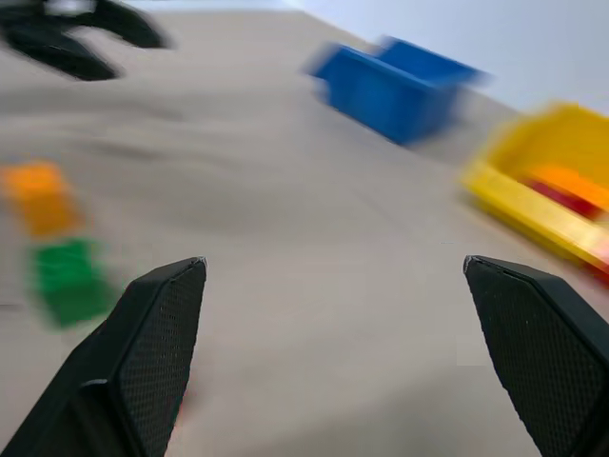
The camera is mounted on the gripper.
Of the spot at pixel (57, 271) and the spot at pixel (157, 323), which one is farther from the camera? spot at pixel (57, 271)
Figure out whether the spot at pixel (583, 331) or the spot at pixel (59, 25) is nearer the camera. spot at pixel (583, 331)
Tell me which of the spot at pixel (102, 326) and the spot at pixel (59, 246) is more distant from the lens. spot at pixel (59, 246)
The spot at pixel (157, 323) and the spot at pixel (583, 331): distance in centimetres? 7.4
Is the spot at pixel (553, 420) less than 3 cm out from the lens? No
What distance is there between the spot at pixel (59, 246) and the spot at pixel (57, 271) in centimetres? 1.8
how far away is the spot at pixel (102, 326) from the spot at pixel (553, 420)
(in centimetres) 8.2
